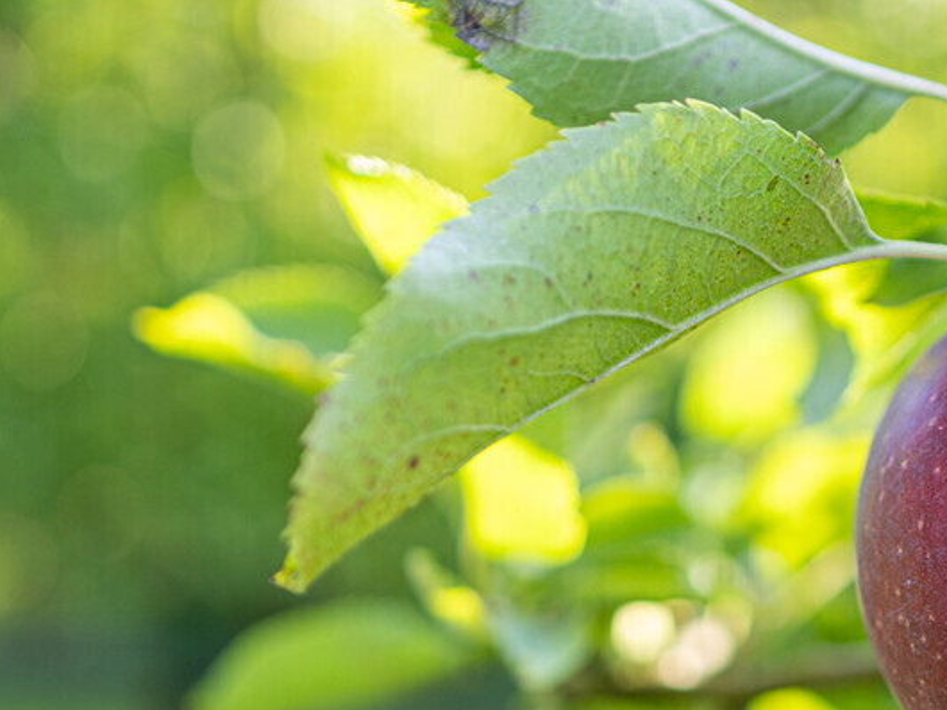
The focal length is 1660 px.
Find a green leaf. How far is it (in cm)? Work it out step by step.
Position in the image: (560, 301)
Endpoints: (295, 483), (796, 136)
Size in the image = √((796 − 295)² + (483 − 136)²) = 609 px
True size ≈ 7.3 cm
Depth = focal length × true size / size in the image = 1660 × 7.3 / 609 = 19.9 cm
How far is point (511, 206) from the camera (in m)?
0.20
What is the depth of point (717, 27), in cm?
25.6
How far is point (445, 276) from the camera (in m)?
0.19
